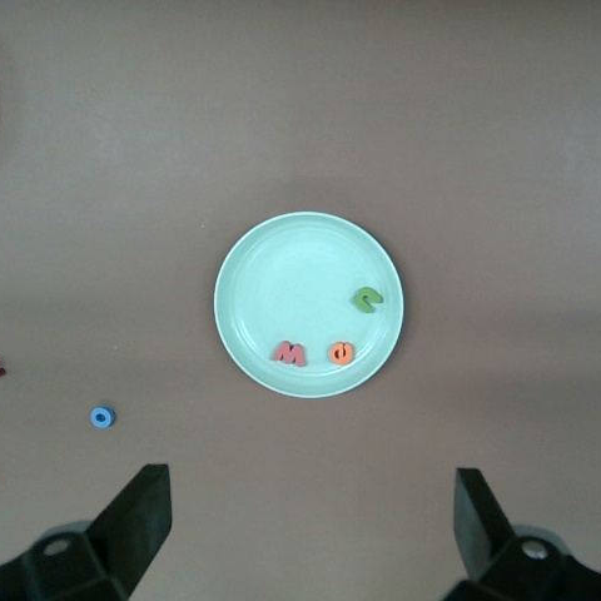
What move do the gripper fingers need, in their own frame, to reach the green plate at (297, 277)?
left: 4.1 cm; up: 4.5 cm; forward: 36.3 cm
